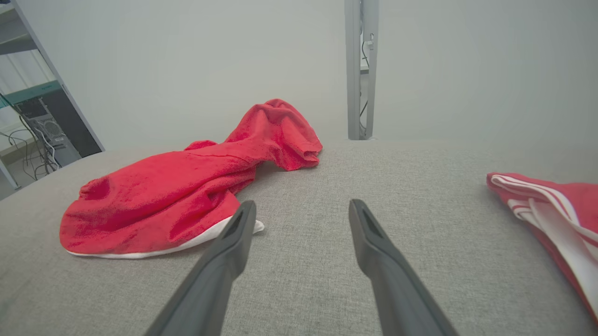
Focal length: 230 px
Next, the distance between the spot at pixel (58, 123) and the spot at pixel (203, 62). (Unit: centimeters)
Approximately 119.5 cm.

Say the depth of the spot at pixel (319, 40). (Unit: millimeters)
Approximately 560 mm.

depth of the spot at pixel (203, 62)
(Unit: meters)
Approximately 0.643 m.

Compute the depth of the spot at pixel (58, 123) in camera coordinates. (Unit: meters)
Approximately 1.209 m.

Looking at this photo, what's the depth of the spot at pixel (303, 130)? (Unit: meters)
Approximately 0.328 m.

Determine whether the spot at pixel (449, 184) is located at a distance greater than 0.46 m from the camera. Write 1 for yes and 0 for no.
0

